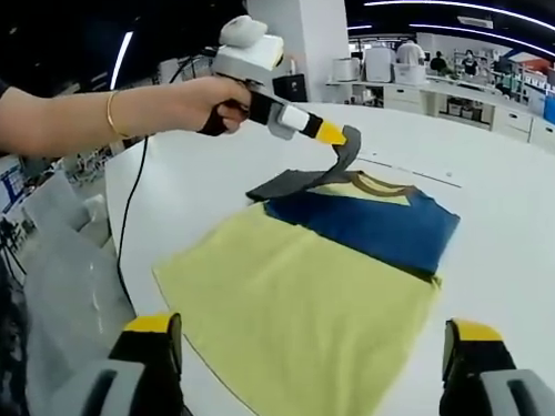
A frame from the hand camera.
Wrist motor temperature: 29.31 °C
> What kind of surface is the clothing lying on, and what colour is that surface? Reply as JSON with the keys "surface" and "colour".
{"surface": "table", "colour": "white"}
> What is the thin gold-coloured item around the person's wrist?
It is a bracelet.
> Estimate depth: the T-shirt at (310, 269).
roughly 29.5 cm
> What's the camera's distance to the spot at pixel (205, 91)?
roughly 20.5 cm
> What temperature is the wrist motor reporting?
29.31 °C
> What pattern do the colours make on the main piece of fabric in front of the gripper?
Colour blocks
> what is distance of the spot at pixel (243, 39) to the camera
roughly 18.8 cm
